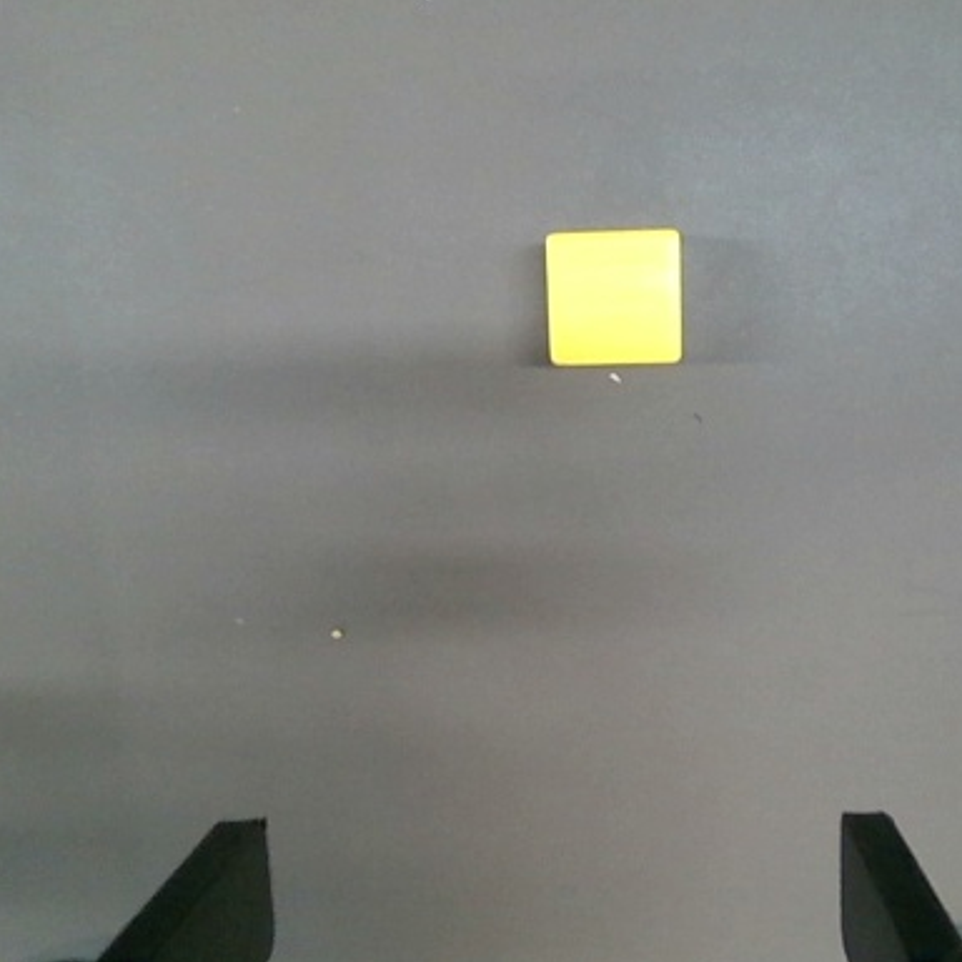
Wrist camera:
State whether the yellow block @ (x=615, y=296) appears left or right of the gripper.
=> Right.
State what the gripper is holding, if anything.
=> Nothing
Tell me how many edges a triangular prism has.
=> Nine
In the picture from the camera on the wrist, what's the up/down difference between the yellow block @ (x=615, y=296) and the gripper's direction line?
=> 0.104 m up.
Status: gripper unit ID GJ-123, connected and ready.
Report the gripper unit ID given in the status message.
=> GJ-123
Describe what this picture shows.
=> A yellow block sits on a plain gray surface, with the two dark fingers of a gripper visible at the bottom corners.
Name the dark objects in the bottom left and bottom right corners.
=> The gripper's fingers
